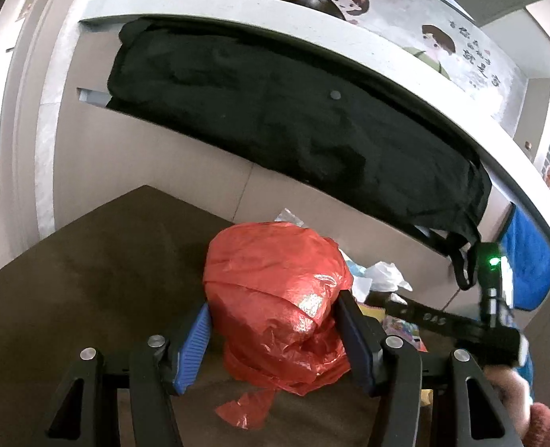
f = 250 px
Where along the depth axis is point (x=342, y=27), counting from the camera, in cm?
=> 23.1cm
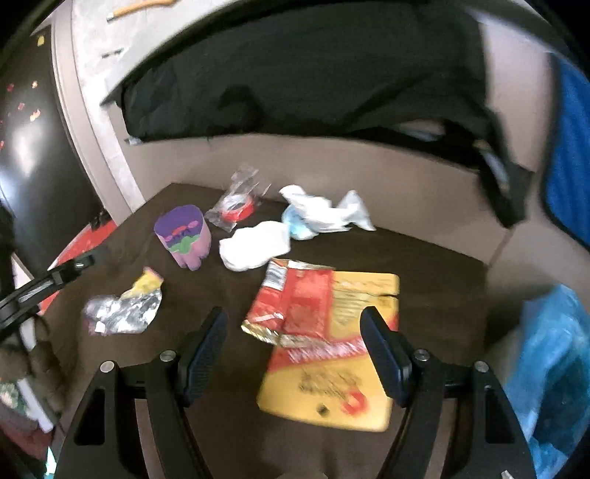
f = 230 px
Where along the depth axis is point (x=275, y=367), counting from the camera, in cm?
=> 16.4cm
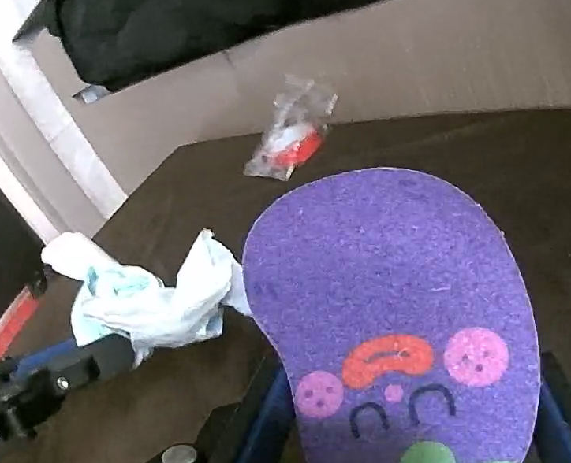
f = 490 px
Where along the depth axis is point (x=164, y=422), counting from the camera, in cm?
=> 26.2cm
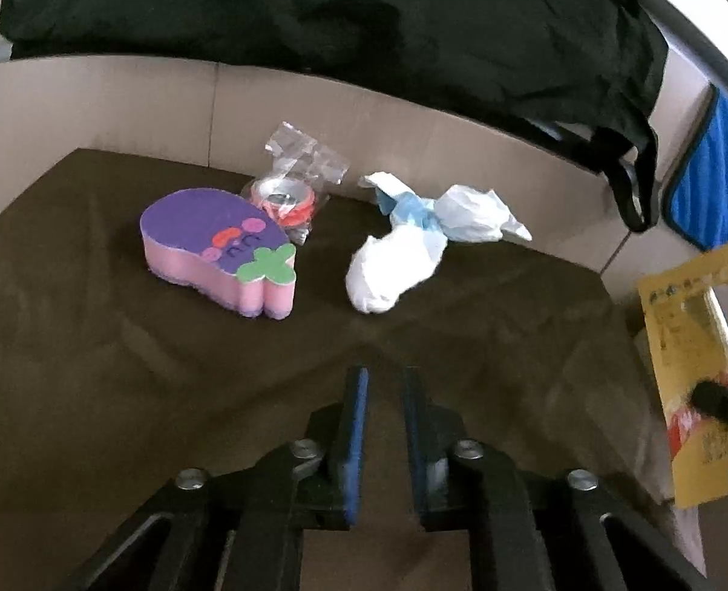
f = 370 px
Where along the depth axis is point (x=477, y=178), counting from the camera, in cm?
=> 30.9cm
